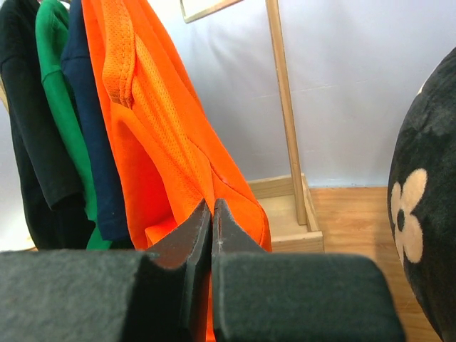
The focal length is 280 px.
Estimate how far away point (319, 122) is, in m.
0.649
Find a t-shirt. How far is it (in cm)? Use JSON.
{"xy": [76, 65], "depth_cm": 29.3}
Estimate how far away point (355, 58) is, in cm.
56.6
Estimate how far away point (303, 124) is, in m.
0.662
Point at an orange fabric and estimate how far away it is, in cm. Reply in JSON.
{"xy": [129, 69], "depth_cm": 15.6}
